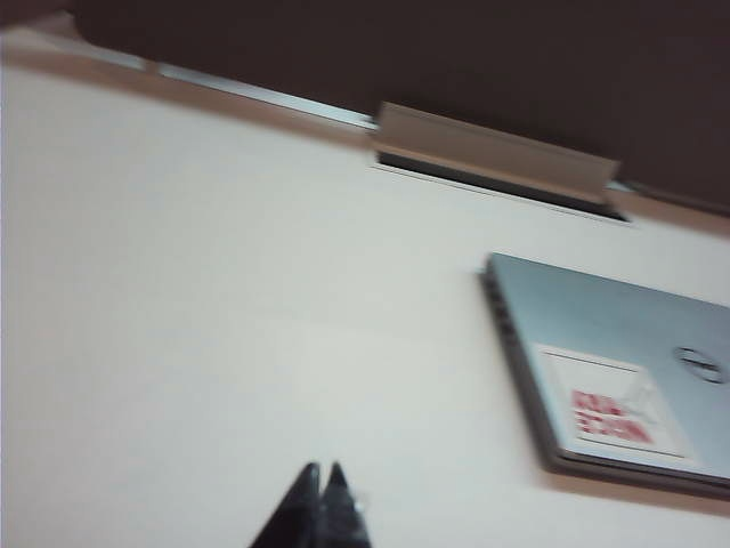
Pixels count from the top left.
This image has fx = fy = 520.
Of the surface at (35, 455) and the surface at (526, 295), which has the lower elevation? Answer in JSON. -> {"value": "surface at (35, 455)"}
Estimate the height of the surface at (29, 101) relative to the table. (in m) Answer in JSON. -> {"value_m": 0.000}
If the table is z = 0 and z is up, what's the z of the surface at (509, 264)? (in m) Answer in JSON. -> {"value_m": 0.022}
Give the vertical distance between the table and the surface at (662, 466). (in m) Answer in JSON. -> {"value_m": 0.018}
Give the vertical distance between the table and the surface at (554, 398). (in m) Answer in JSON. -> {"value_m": 0.020}
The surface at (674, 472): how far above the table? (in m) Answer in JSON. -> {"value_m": 0.015}
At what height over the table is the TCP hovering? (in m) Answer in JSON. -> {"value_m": 0.141}
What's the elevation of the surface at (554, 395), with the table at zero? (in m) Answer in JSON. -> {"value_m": 0.020}
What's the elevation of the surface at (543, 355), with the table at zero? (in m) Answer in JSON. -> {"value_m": 0.020}
